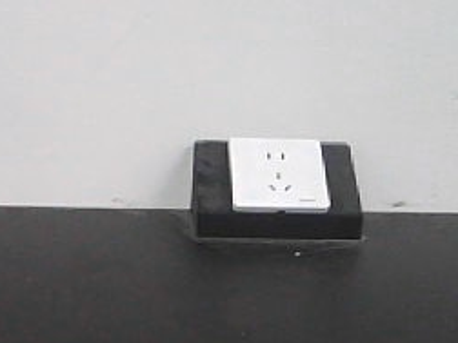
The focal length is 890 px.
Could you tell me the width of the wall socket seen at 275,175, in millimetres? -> 84 millimetres
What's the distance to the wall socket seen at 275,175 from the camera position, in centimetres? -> 80.8 centimetres
